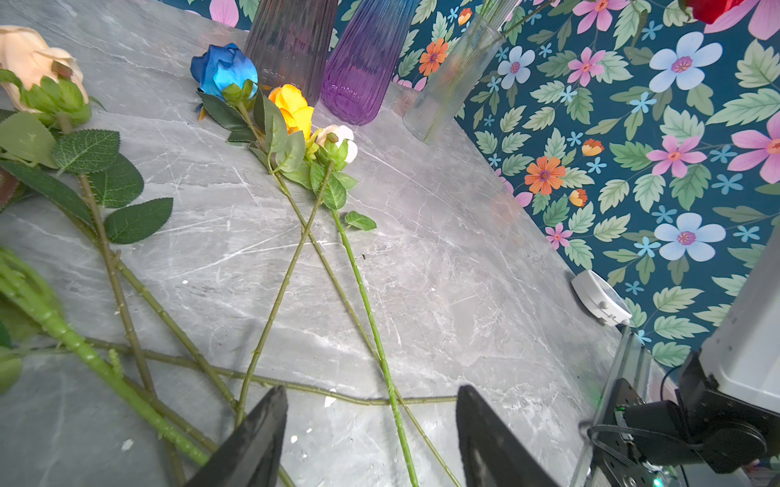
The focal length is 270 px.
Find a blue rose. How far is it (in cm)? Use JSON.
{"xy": [223, 68], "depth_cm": 27.2}
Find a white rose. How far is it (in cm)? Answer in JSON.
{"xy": [342, 130], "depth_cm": 34.3}
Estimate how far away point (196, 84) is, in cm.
32.0
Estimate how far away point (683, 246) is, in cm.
52.8
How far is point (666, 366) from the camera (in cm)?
56.8
